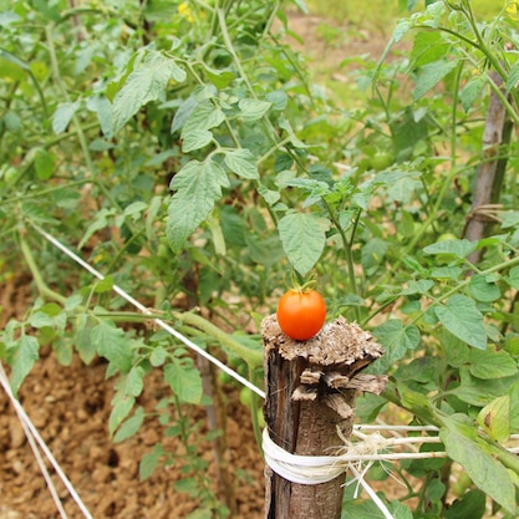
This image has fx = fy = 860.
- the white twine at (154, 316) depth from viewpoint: 0.778 meters.
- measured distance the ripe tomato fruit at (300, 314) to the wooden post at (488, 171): 0.382 meters.
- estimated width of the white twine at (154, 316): 0.003 meters.
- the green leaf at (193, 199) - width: 0.033 meters.
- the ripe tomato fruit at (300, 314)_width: 0.031 meters.
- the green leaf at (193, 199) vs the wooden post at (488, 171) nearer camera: The green leaf.
